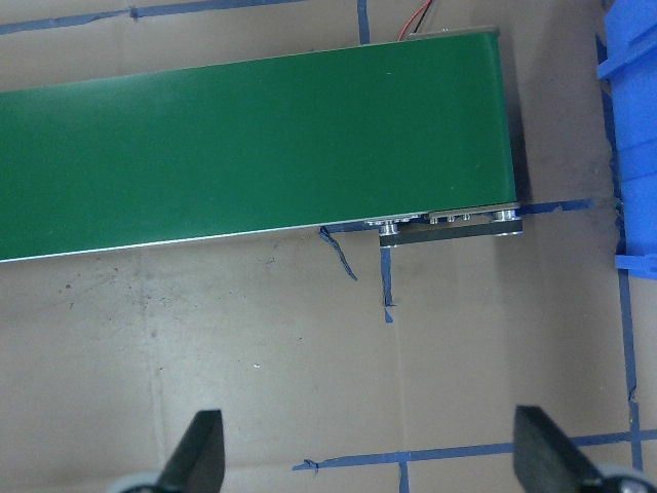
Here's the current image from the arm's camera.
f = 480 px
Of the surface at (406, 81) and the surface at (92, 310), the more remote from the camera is the surface at (92, 310).
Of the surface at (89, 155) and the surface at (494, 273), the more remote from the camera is the surface at (494, 273).
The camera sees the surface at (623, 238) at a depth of 48.3 centimetres.
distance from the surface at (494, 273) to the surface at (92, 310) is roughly 41.5 centimetres
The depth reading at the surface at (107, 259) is 49.4 centimetres.
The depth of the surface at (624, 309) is 48.5 centimetres.
